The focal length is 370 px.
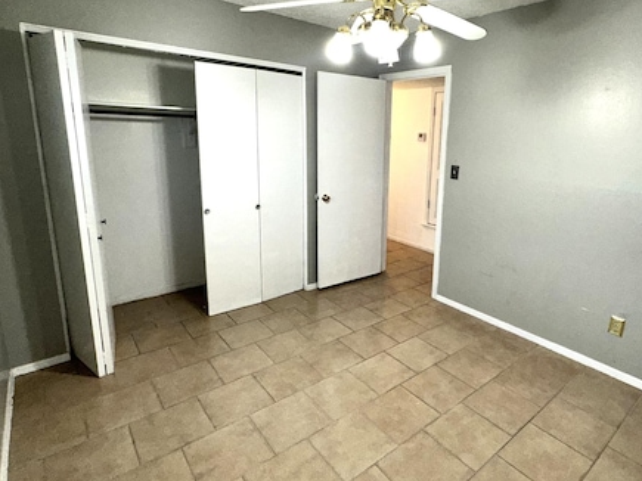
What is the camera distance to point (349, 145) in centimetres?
322

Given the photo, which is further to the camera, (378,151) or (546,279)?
(378,151)

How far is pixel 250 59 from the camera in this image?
2.76m

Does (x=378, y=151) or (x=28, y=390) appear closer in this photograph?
(x=28, y=390)

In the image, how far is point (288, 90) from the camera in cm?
290

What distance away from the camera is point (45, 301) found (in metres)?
2.53

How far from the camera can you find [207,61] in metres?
2.69

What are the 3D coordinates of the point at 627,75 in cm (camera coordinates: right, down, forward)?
(174, -93, 175)

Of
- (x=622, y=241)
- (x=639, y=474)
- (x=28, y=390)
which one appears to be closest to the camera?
(x=639, y=474)

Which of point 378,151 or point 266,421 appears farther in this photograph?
point 378,151

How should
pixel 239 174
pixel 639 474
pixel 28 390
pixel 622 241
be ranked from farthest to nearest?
pixel 239 174 > pixel 28 390 > pixel 622 241 > pixel 639 474

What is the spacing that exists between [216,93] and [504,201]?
2217 millimetres

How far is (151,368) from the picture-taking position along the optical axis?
8.12 feet

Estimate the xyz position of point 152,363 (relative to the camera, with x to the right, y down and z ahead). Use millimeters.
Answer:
(-994, 731, 2516)

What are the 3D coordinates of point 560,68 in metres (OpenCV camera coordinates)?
(1.53, -1.10, 2.03)

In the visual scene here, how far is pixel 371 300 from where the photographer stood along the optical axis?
326 centimetres

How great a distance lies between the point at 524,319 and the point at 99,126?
3459 millimetres

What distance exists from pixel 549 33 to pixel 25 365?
380cm

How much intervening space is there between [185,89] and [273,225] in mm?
1277

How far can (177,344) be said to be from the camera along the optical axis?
2709 millimetres

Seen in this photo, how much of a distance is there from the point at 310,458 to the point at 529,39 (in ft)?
9.03

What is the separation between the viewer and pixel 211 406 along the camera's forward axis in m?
2.13

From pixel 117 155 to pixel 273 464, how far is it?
249 centimetres
